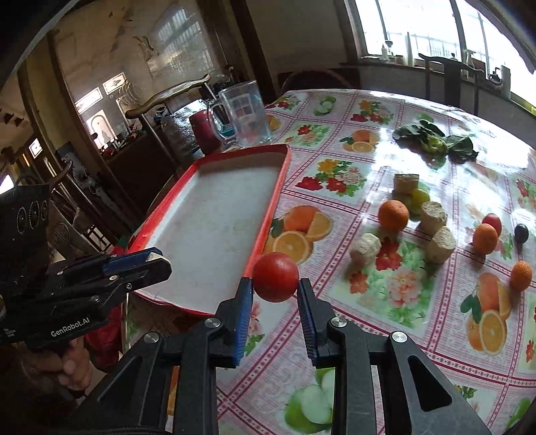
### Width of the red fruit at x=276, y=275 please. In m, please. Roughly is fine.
0.03 meters.

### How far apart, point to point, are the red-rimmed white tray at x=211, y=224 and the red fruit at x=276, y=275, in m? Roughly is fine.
0.20 meters.

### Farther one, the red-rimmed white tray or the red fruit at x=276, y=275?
The red-rimmed white tray.

